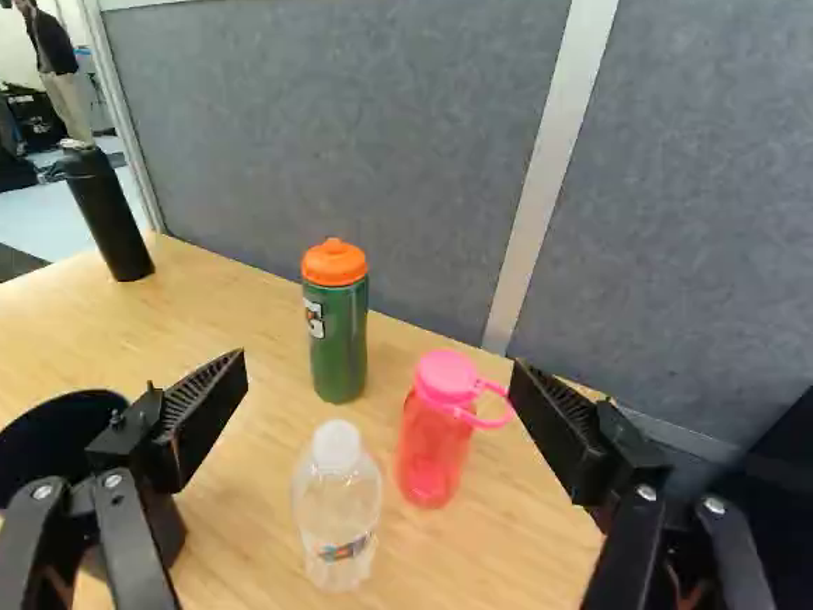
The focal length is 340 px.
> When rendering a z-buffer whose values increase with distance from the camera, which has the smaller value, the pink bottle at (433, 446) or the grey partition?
the pink bottle
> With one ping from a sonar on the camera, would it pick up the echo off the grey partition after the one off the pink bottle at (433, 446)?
yes
